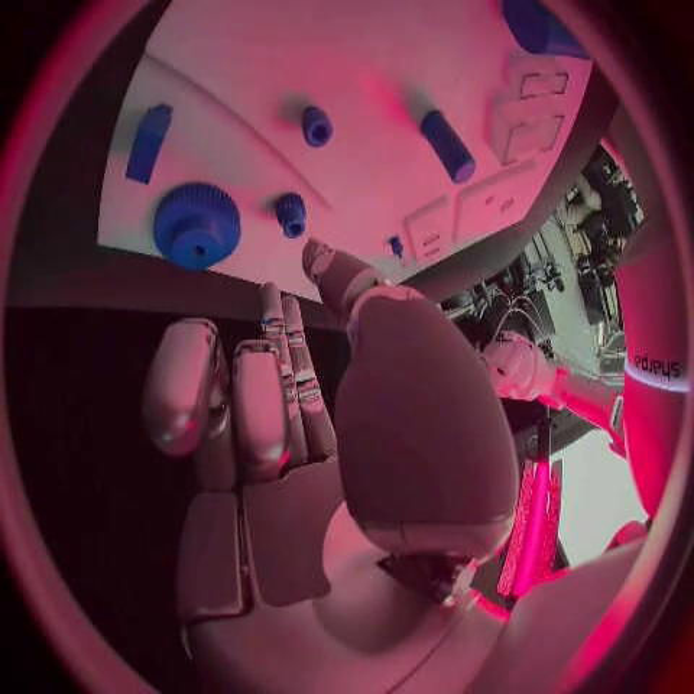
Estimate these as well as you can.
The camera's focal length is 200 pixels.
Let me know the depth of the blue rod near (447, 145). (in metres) around 0.075 metres
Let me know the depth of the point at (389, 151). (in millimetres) around 101 millimetres
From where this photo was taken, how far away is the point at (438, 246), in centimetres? around 24.7 centimetres
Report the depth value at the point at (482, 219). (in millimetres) around 205 millimetres
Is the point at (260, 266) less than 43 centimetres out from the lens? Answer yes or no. yes
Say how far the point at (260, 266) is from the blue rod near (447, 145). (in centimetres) around 17.8 centimetres
